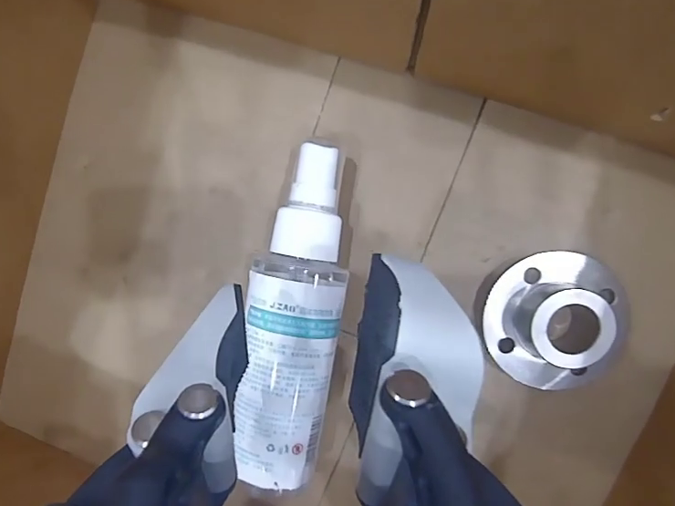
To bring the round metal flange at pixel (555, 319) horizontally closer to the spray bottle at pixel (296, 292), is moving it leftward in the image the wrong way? no
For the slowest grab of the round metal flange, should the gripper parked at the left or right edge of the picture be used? left
